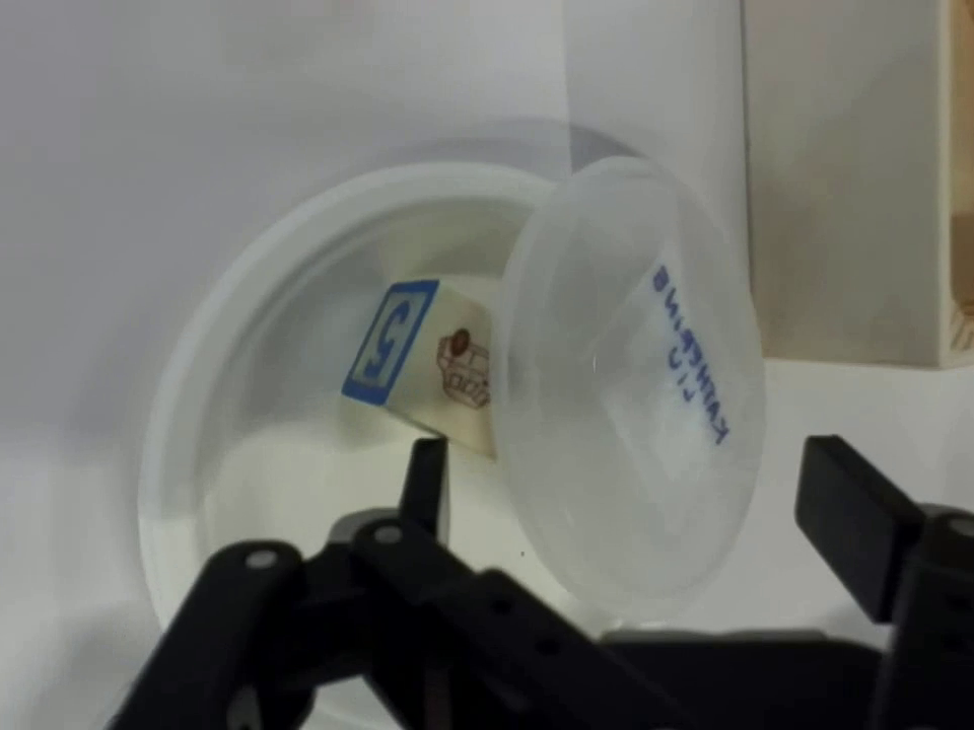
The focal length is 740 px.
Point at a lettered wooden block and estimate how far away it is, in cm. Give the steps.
Pixel: (426, 354)
Opposite edges: (414, 426), (469, 297)
Size in the image = √((469 - 414)² + (426 - 297)²) = 140 px
True size ≈ 3.0 cm
Distance = focal length · true size / size in the image = 740 · 3.0 / 140 = 15.9 cm
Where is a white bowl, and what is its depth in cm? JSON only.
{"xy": [166, 456], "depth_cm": 15.1}
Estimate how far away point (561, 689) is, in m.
0.077
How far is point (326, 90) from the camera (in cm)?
17.0
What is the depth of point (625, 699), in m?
0.075
